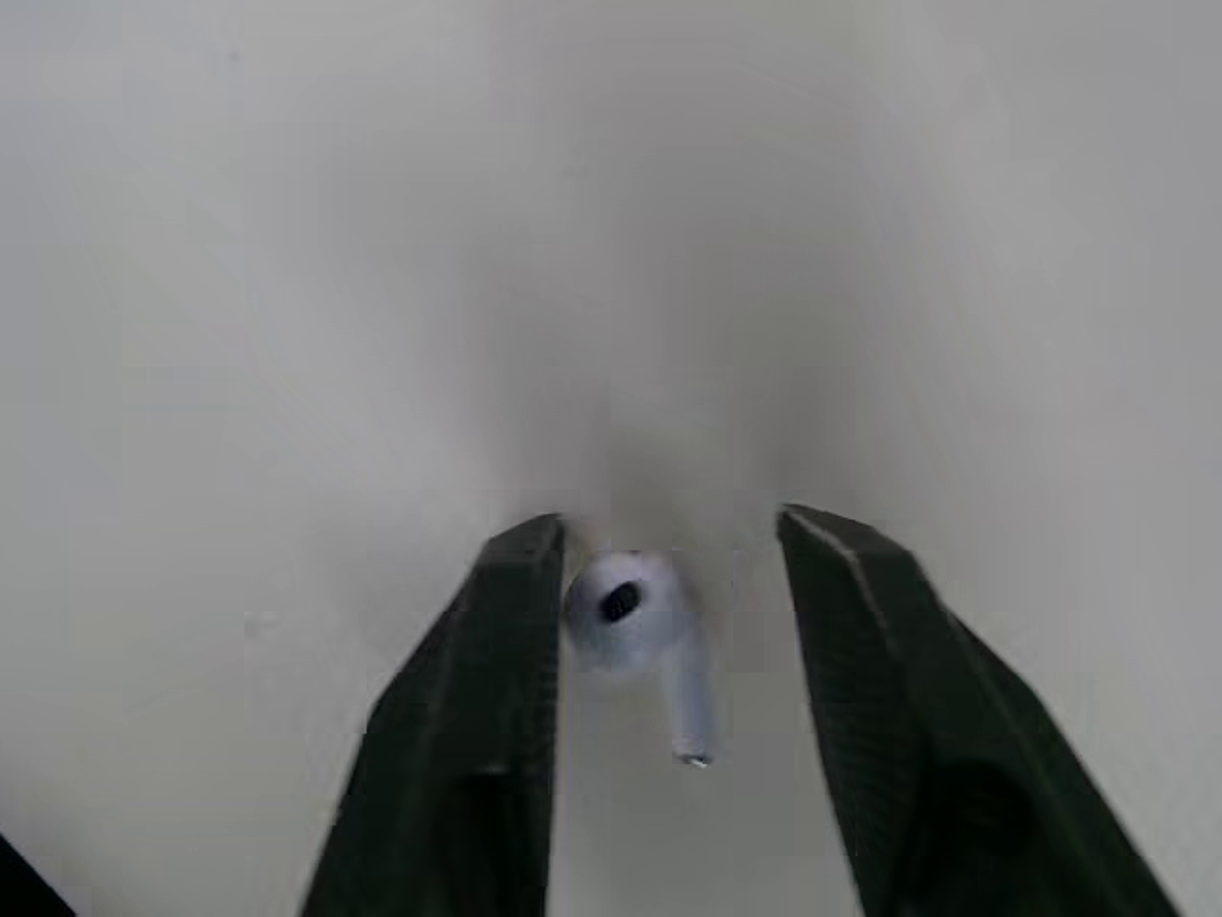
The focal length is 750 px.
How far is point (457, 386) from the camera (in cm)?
9.7
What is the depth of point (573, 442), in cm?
10.0
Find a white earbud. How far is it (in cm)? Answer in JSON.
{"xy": [631, 619], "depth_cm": 9.9}
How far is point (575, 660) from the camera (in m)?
0.101
